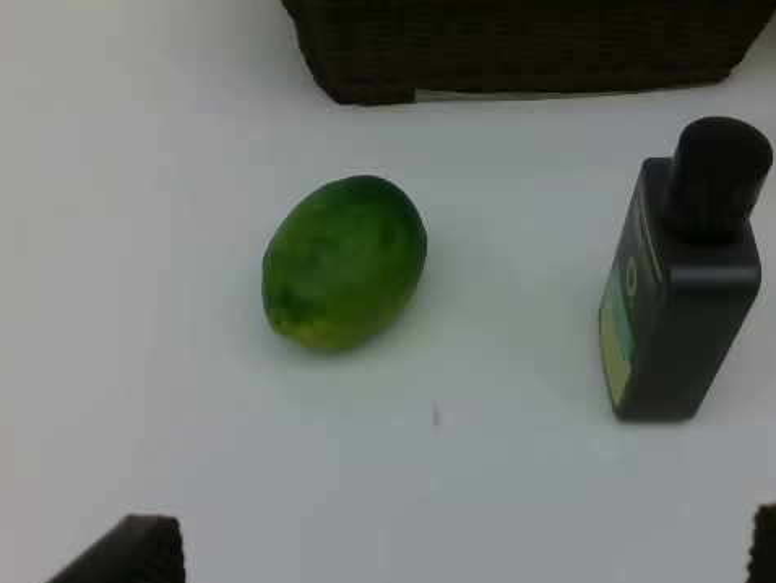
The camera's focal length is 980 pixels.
1. In the camera view, does sliding the dark green pump bottle seen at (689, 276) toward the green round fruit seen at (344, 262) mean moving it left or right?
left
2. A person faces the camera. To push the dark green pump bottle seen at (689, 276) toward the green round fruit seen at (344, 262), which way should they slide it, their left or right?
right
3. To approach the dark brown basket seen at (528, 4), should a gripper at the image's centre head right or left in the picture?
right
4. Viewed in portrait after a clockwise quarter-turn, does the dark brown basket seen at (528, 4) lie toward the bottom or top?
bottom
